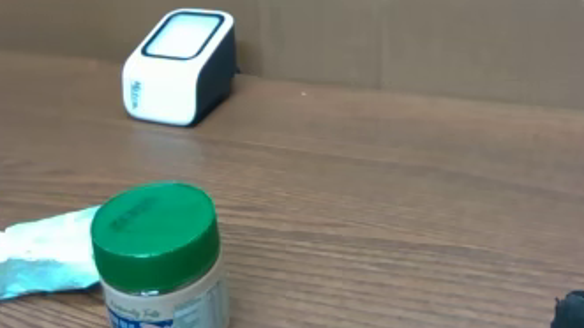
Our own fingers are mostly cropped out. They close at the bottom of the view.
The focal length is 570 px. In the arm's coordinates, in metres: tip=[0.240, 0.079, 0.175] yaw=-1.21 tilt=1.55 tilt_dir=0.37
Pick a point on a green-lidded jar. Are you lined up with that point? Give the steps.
Green-lidded jar: at (154, 228)
Going straight down, the gripper lands: below the picture
Gap right in the picture ≈ -0.071 m
Gap up in the picture ≈ 0.167 m
Picture right, in the arm's axes = (cos(yaw), sin(yaw)) = (cos(-1.21), sin(-1.21)) = (0.353, -0.936)
Picture up, in the arm's axes = (-sin(yaw), cos(yaw)) = (0.936, 0.353)
Move = gap right × picture right + gap up × picture up = -0.071 × (0.353, -0.936) + 0.167 × (0.936, 0.353) = (0.131, 0.125) m
Goal = tip + move = (0.240, 0.079) + (0.131, 0.125) = (0.371, 0.204) m
Distance to move = √(0.131² + 0.125²) = 0.181 m
Lined up (within 0.02 m)? 0.181 ≥ 0.02, so no
